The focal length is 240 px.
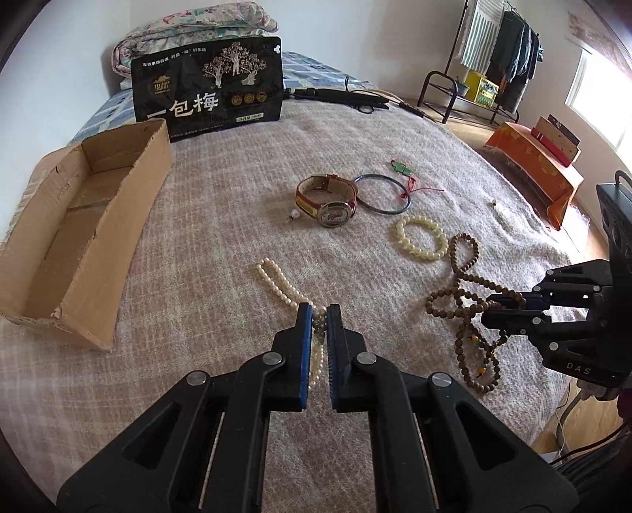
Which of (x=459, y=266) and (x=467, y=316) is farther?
(x=459, y=266)

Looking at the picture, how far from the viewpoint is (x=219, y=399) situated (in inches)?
2.49

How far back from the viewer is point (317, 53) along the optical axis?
50.96 inches

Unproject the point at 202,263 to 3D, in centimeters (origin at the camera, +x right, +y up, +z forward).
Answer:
(-9.5, -1.2, 18.5)

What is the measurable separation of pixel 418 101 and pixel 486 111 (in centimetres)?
128.8

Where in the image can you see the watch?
(328, 197)

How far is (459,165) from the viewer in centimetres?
36.1

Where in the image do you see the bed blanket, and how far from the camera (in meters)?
(237, 245), 0.200 meters

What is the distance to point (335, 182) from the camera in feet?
0.817

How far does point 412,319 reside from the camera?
179mm

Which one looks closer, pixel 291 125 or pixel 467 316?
pixel 467 316

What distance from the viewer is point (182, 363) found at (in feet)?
0.445

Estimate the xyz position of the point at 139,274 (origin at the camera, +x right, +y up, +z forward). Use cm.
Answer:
(-15.3, -2.2, 16.9)

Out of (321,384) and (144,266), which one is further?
(144,266)

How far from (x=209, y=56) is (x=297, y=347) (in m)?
0.386

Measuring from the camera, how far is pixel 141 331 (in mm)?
141

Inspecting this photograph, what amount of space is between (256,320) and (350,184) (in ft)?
0.530

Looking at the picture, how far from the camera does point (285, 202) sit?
0.789ft

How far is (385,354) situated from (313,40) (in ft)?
5.972
